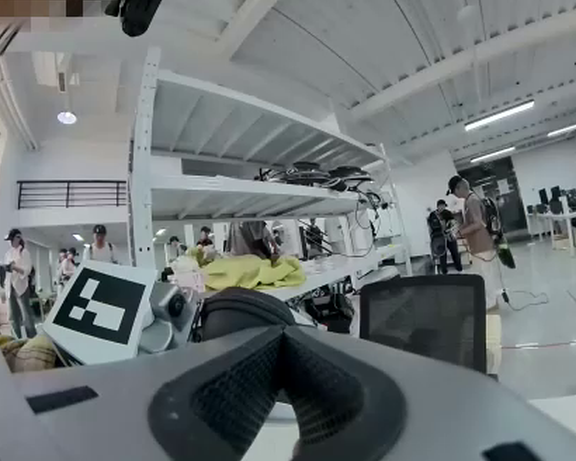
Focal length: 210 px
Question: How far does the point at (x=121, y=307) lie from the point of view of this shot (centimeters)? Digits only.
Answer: 11.9

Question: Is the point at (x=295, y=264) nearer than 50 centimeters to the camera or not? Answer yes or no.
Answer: no

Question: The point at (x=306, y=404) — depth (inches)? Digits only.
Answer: 3.3

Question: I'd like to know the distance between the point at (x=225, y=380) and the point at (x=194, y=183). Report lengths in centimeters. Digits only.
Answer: 67.1

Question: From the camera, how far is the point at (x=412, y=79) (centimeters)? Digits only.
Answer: 220.2

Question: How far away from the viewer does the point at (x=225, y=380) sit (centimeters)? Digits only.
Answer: 6.4

